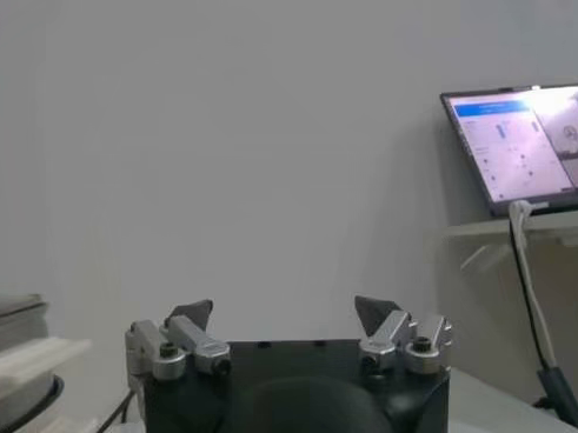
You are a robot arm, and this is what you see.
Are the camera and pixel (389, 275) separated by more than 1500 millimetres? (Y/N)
N.
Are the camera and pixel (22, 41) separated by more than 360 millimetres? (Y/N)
Y.
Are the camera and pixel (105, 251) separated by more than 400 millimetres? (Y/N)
Y.
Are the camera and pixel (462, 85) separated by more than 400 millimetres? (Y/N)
Y.
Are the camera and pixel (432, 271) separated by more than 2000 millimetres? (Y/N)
N.
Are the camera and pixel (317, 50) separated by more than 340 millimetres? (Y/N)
Y.
